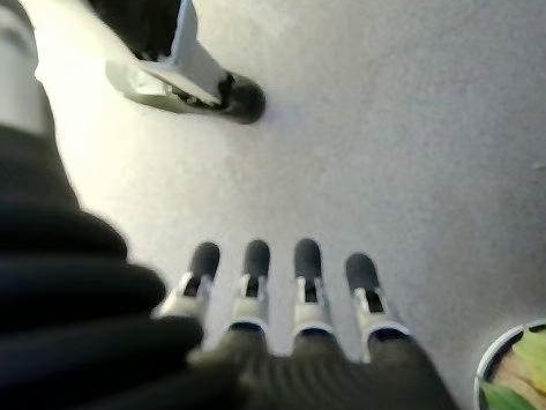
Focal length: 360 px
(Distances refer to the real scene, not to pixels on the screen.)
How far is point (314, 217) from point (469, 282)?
Roughly 192 millimetres.
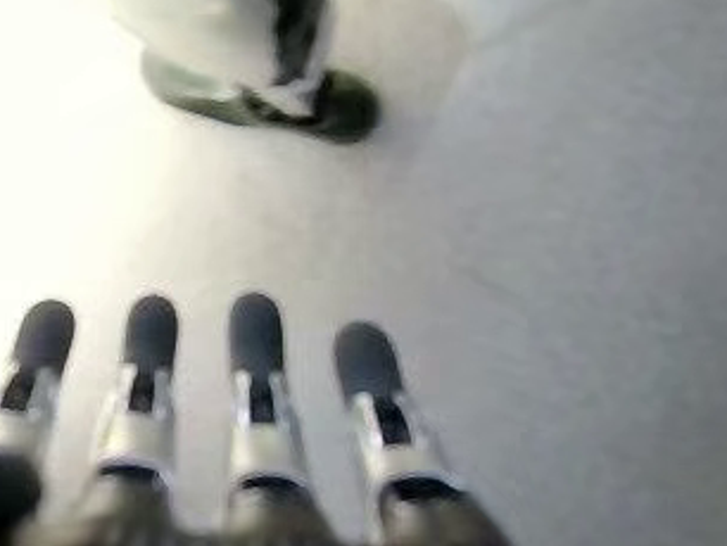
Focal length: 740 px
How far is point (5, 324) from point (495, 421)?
Roughly 376 millimetres.
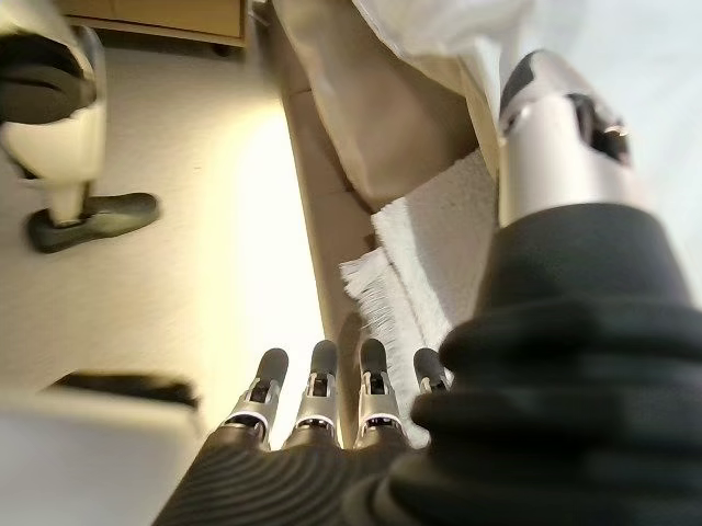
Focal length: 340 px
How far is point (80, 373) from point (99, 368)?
Roughly 21 millimetres.
